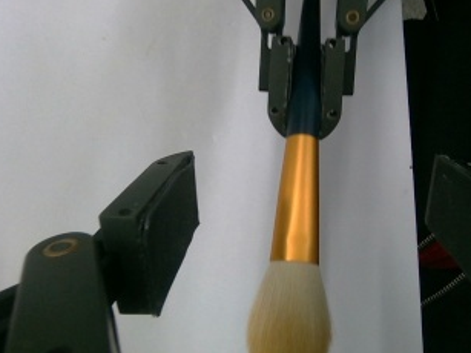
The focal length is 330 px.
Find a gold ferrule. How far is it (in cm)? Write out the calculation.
Position in the image: (296, 237)
Endpoints: (294, 135), (294, 260)
Apparent size = 260 - 135 = 125 px
Real size ≈ 4.4 cm
Depth = focal length × real size / apparent size = 330 × 4.4 / 125 = 11.6 cm
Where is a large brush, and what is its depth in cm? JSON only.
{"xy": [289, 326], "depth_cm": 9.3}
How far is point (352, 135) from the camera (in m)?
0.25
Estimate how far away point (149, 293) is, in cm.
7.1
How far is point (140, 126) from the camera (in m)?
0.23
